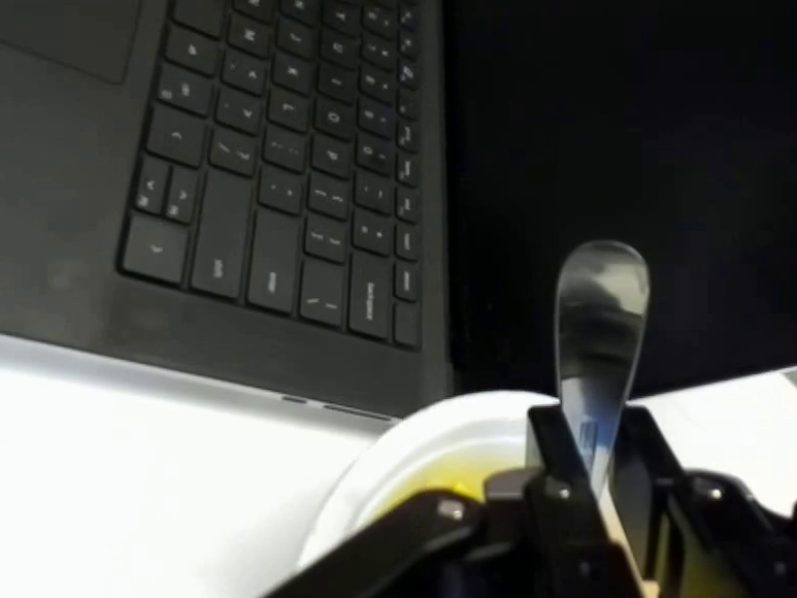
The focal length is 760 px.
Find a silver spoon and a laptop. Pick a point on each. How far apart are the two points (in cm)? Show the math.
Silver spoon: at (605, 271), depth ≈ 16.4 cm
Laptop: at (262, 194), depth ≈ 26.7 cm
Gap in the image plane ≈ 10.8 cm
Depth gap = 26.7 - 16.4 = 10.3 cm
Total distance = sqrt(gap in the image plane^2 + depth gap^2) = sqrt(10.8^2 + 10.3^2) = 14.9 cm
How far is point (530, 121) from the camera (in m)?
0.317
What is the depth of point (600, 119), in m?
0.297
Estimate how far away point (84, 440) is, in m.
0.213
